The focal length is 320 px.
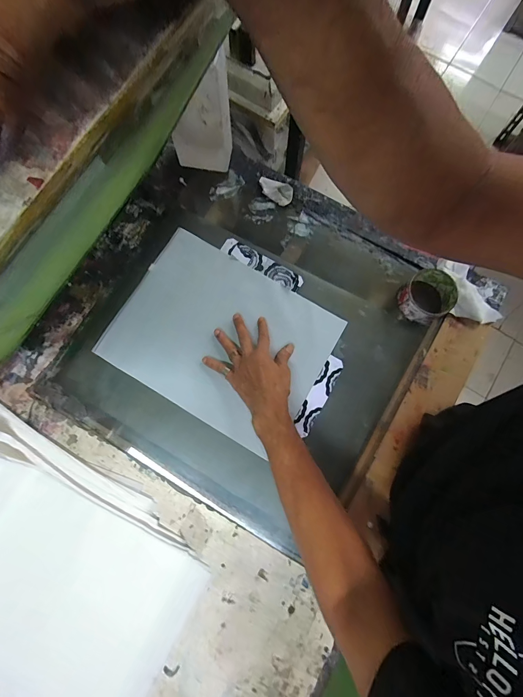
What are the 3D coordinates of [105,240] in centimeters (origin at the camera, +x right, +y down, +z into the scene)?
(-28.1, -19.4, 57.3)

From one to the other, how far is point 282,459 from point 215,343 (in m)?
0.235

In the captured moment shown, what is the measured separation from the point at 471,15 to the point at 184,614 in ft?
9.933

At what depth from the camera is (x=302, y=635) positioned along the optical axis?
461 mm

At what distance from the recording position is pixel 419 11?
124.3 cm

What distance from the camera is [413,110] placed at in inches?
6.71

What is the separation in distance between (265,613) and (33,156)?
0.584 meters

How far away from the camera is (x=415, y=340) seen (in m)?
0.563

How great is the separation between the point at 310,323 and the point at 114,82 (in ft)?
1.517

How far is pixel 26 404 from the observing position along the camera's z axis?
0.516 m

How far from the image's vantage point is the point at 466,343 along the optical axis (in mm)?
544

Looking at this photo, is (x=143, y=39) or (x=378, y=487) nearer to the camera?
(x=143, y=39)

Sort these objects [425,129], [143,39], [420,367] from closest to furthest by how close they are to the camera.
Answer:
[143,39] → [425,129] → [420,367]

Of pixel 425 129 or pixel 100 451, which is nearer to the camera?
pixel 425 129

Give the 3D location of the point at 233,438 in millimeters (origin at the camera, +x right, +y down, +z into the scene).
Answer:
(-46, 147, 519)

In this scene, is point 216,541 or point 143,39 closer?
point 143,39

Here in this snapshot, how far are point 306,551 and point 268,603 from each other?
19.8 centimetres

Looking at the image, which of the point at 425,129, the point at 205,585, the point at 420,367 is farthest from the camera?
the point at 420,367

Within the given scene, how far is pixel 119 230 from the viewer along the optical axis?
22.76 inches

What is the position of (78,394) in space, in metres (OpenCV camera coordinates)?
(-0.302, 0.077, 0.527)

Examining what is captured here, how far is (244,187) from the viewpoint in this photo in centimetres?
59.5

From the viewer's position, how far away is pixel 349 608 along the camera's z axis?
0.310 meters

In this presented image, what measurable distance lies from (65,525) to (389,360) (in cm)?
57.3
